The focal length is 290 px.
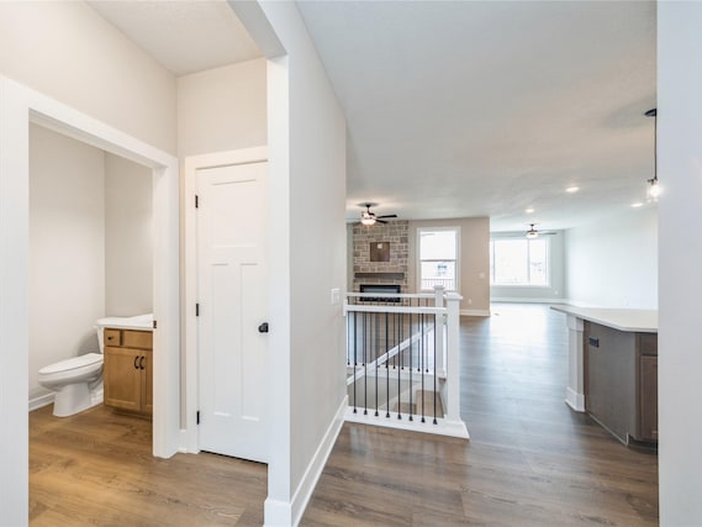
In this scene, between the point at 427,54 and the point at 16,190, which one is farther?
the point at 427,54

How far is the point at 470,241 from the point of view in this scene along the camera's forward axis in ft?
26.7

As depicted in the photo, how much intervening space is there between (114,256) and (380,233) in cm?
654

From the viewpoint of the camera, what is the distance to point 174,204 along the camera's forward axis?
1.94 meters

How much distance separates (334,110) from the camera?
2.23 metres

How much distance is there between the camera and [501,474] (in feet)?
6.08

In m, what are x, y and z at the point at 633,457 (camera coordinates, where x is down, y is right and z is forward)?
(1.29, 1.86, 2.06)

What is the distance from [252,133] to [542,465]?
2841mm

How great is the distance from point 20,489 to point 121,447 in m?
1.00

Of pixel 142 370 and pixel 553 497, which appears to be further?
pixel 142 370

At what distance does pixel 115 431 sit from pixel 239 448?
3.78 ft

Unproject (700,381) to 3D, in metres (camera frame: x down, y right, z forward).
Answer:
(0.39, 1.13, 1.02)

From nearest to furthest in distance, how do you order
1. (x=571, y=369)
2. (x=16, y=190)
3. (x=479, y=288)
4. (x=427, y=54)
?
1. (x=16, y=190)
2. (x=427, y=54)
3. (x=571, y=369)
4. (x=479, y=288)

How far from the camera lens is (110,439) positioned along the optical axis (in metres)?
2.07

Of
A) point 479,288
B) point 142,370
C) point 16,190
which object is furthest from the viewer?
point 479,288

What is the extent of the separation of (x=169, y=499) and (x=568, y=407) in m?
3.20

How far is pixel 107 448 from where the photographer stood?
1.97m

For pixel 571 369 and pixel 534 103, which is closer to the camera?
pixel 534 103

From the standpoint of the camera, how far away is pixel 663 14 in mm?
1162

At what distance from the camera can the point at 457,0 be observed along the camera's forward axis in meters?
1.47

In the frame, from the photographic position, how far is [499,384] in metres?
3.34

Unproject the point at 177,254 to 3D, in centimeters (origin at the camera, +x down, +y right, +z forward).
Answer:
(-6, -121, 196)

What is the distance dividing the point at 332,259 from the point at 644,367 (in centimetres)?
223
